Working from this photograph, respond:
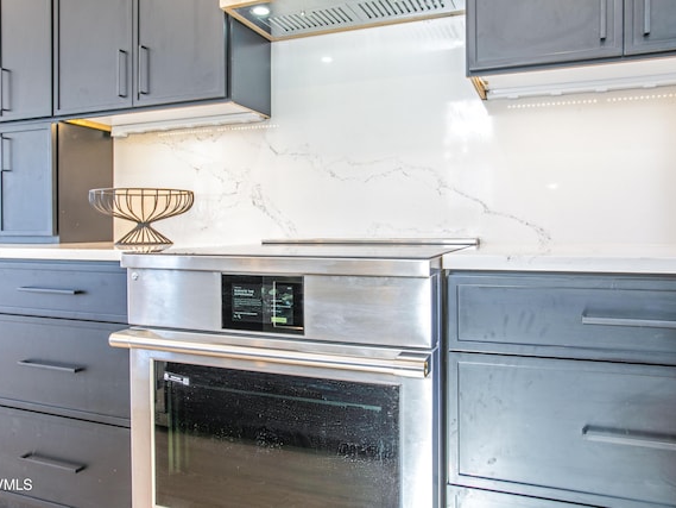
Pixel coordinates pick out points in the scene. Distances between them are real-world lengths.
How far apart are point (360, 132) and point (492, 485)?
1.18 m

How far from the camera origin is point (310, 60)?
6.20 feet

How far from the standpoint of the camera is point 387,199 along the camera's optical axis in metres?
1.80

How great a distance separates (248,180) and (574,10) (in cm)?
119

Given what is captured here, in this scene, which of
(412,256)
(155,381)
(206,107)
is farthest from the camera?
(206,107)

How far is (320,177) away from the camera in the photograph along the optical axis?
6.17ft

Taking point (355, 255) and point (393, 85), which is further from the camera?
point (393, 85)

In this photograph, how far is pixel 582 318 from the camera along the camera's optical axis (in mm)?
1069

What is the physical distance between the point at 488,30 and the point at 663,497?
3.72ft

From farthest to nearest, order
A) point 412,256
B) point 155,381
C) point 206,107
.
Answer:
point 206,107 → point 155,381 → point 412,256

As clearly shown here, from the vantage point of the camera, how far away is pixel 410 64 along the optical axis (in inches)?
69.5

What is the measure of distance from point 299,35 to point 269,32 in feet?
0.36

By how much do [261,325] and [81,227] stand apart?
1.18 m

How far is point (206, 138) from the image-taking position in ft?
6.74

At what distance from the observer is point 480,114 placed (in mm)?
1683

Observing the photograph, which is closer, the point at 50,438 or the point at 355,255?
the point at 355,255

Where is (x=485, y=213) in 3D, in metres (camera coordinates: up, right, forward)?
(0.13, 0.47, 1.68)

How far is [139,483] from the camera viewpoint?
1.40 metres

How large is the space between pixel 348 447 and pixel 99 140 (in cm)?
167

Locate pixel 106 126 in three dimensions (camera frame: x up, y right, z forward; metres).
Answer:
(0.53, -0.96, 2.14)

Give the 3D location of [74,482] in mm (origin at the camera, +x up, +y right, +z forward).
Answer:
(-679, -785, 1539)

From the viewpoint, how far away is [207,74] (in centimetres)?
168

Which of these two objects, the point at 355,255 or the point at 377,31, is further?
the point at 377,31
